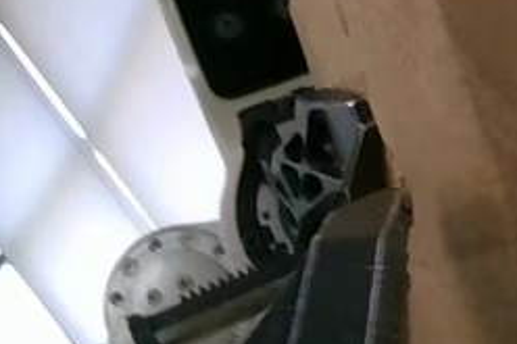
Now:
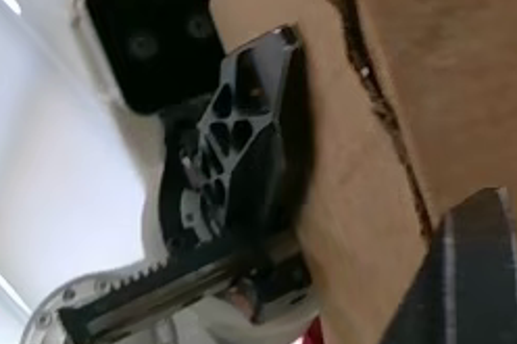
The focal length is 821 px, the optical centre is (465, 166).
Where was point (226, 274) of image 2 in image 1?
moved
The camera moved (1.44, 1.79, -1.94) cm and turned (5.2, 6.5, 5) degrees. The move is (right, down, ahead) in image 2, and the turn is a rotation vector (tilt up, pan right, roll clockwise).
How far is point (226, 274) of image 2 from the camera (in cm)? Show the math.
Match in image 1: it moved, so can't triangulate
Depth ≈ 20.1 cm
